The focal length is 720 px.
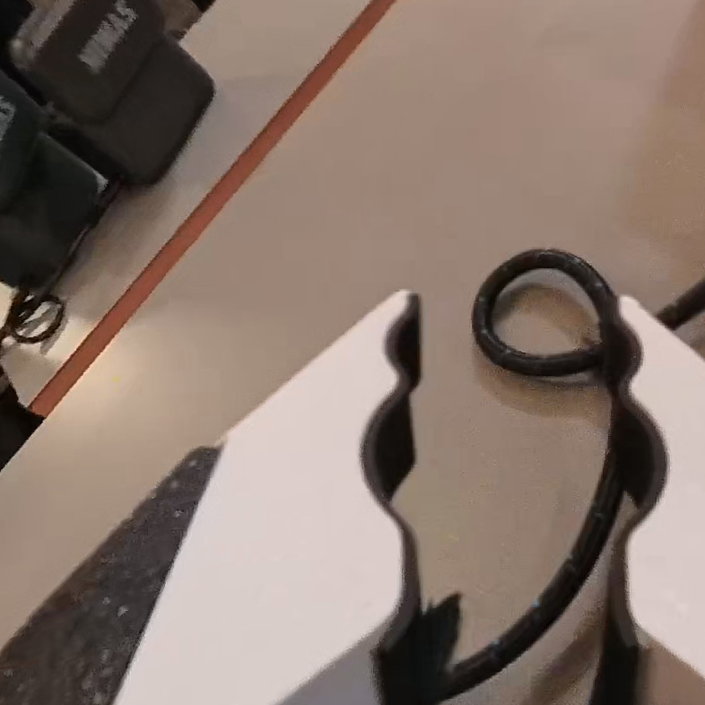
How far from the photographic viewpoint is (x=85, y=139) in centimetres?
40.2

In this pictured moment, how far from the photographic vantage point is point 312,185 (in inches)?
13.29

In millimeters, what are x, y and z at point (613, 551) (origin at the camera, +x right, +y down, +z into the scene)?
(68, 51, 174)

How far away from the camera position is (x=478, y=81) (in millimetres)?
302

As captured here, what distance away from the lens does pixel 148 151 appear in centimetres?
41.3

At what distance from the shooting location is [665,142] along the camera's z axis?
8.89 inches

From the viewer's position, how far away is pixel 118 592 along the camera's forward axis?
0.263 feet

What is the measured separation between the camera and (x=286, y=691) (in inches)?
2.63

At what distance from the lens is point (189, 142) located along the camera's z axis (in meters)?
0.43

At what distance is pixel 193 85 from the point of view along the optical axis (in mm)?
424
